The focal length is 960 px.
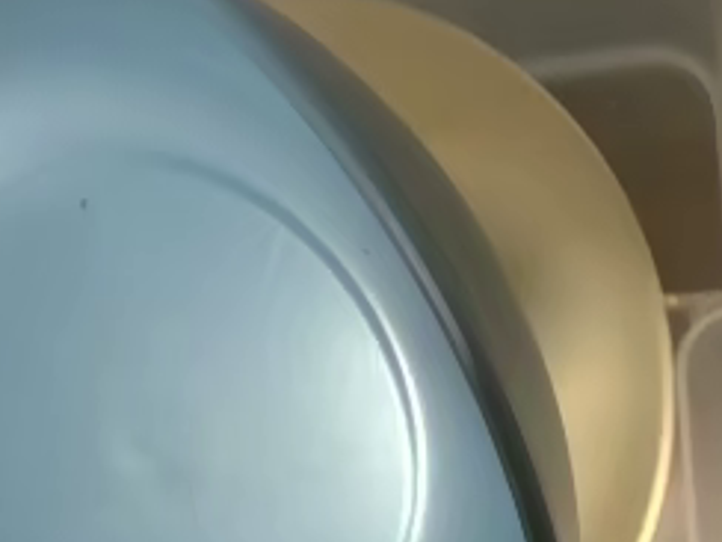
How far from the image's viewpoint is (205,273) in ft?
0.467

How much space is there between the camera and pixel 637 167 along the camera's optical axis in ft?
0.829

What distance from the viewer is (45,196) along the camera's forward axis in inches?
5.87

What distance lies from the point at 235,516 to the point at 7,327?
0.143 feet

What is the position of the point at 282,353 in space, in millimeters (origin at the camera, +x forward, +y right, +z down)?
(140, -10, 12)

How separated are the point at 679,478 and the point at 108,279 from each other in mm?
159

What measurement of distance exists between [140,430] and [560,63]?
16.7 cm

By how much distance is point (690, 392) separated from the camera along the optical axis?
0.789 ft

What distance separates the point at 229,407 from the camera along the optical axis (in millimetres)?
143

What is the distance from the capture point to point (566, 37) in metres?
0.264

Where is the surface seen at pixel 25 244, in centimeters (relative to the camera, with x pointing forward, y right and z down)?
(15.1, -4.7, -0.4)

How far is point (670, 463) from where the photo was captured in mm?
241

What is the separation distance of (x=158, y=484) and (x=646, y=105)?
168mm

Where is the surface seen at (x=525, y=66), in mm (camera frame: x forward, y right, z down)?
(269, 47, -57)

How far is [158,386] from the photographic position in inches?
5.75

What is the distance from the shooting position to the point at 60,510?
15.3cm
